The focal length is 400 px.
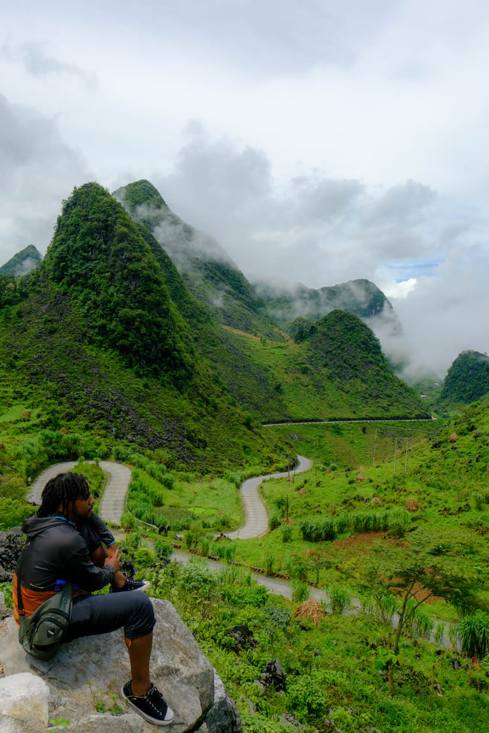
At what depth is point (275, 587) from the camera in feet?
60.1

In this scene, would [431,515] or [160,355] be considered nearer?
[431,515]

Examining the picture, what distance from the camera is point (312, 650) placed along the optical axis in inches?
458

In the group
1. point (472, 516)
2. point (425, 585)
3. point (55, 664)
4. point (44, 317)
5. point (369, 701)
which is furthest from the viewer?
point (44, 317)

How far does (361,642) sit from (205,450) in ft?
144

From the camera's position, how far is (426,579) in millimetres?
10938

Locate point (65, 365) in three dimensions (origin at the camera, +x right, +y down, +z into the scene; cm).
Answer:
(-2450, -13, 5412)

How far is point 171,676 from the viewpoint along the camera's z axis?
455cm

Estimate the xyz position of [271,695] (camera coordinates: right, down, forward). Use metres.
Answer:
(0.56, 6.86, 8.27)

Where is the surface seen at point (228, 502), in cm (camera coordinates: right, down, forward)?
(-158, 1326, 3844)

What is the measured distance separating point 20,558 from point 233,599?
437 inches

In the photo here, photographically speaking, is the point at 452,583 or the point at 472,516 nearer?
the point at 452,583

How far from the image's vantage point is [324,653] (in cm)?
1162

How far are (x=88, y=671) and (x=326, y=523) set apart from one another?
2250cm

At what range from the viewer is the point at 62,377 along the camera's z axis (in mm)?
51562

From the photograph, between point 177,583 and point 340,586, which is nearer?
point 177,583

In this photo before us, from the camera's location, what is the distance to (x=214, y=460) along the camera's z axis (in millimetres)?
53688

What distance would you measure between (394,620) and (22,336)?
190 feet

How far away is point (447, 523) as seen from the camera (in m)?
22.3

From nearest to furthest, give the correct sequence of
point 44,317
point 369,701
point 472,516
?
point 369,701 < point 472,516 < point 44,317

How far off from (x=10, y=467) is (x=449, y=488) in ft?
100

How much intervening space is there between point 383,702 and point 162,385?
55.7 metres

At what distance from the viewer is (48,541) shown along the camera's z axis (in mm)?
3803
